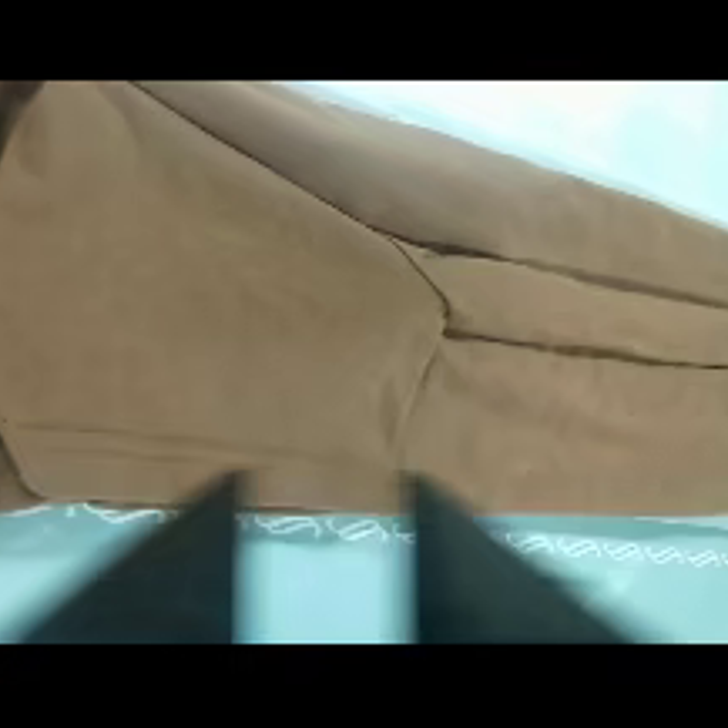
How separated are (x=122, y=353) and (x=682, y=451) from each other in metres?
0.325

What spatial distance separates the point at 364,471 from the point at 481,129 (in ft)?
0.584

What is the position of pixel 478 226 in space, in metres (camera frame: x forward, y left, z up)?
(0.394, -0.055, 0.067)

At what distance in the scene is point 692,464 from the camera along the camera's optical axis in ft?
1.545

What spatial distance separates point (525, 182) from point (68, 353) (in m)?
0.241

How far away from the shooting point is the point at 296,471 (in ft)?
1.102

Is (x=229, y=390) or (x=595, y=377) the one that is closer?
(x=229, y=390)

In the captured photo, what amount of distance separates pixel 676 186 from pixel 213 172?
287 mm

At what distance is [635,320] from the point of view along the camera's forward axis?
1.474ft

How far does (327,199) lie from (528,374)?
0.449ft

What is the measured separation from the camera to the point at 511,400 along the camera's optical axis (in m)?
0.400

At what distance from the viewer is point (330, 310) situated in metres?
0.348

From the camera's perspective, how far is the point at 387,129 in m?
0.368

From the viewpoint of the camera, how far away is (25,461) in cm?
27.9

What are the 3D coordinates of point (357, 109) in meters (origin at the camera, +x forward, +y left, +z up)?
(0.361, 0.003, 0.114)

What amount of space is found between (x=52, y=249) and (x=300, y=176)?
0.109m

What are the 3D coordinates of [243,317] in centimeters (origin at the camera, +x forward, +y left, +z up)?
(32.6, 4.9, 1.9)

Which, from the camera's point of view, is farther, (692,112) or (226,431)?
(692,112)

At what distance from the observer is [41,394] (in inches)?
11.14

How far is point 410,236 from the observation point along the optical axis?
1.227ft
